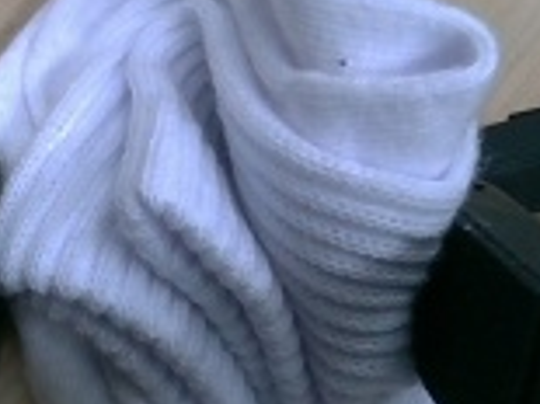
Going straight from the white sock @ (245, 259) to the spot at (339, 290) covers 1.2 cm.
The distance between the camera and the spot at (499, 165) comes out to 13.0 cm.
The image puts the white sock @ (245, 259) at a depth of 8.7 cm.
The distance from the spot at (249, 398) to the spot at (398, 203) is 3.1 cm.
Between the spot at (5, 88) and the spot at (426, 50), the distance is 5.4 cm.
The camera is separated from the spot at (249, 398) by 9.5 cm.
